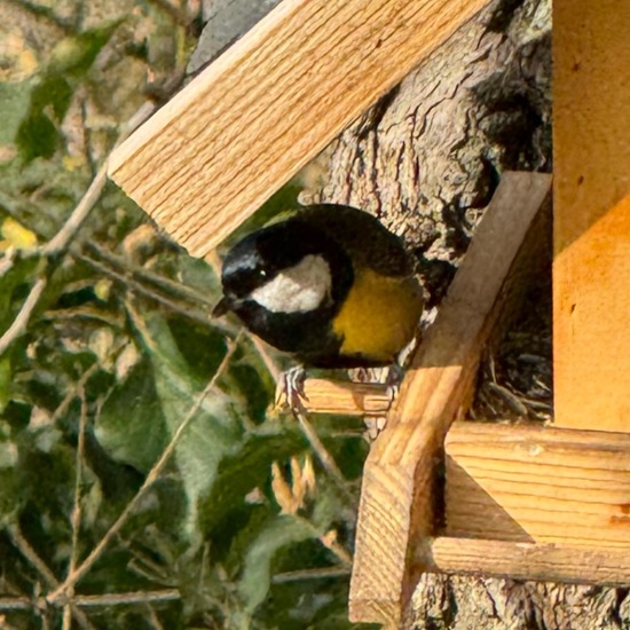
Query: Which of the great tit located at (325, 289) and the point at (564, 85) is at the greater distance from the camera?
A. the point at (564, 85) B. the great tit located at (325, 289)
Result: B
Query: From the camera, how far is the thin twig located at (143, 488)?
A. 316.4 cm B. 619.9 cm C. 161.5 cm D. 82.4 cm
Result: D
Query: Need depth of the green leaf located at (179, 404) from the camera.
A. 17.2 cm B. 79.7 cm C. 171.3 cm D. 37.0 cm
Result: B
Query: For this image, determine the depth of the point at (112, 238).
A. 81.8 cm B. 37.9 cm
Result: A
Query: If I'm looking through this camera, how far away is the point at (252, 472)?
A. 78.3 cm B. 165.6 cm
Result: A
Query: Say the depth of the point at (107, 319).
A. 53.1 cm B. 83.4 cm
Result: B
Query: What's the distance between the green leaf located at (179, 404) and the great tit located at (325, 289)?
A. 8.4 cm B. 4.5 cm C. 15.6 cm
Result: A
